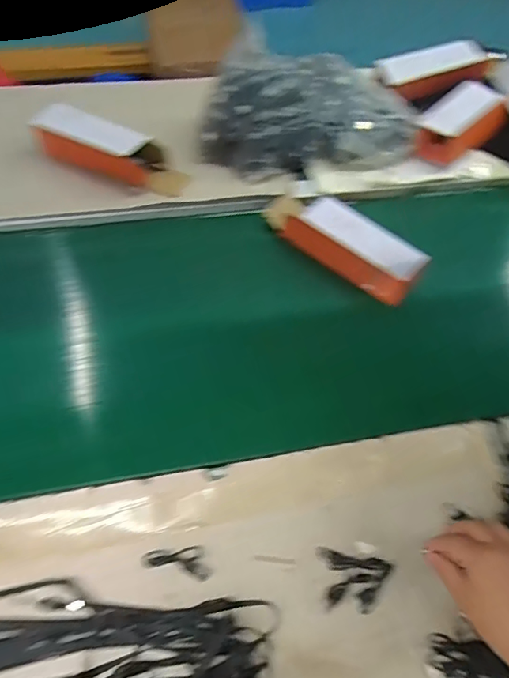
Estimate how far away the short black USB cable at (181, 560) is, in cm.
51.9
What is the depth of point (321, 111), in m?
0.768
